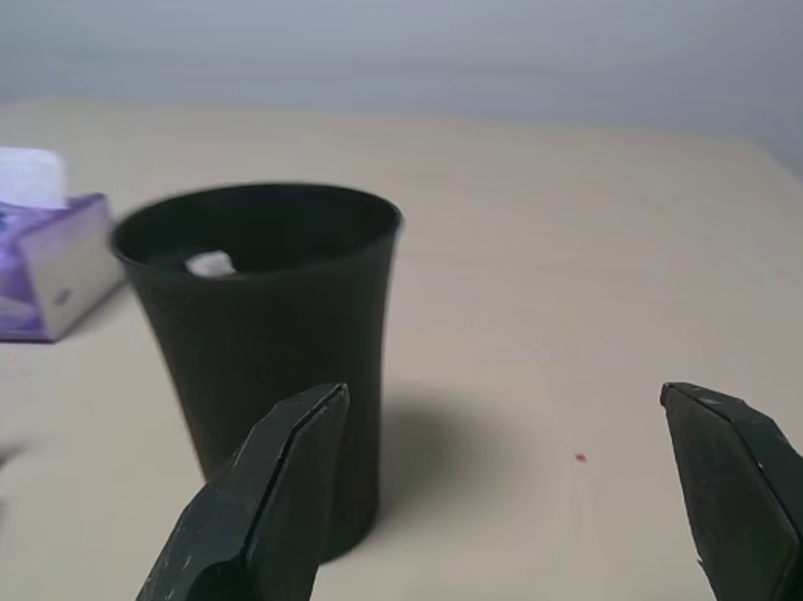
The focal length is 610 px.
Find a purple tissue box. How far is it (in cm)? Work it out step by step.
Location: (34, 268)
Edges: (39, 210), (39, 339)
Size in pixels = 339 - 210 = 129 px
True size ≈ 7.1 cm
Depth = focal length × true size / size in pixels = 610 × 7.1 / 129 = 33.6 cm
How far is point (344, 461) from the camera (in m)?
0.196
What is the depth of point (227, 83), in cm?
140.3
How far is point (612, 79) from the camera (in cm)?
125.5
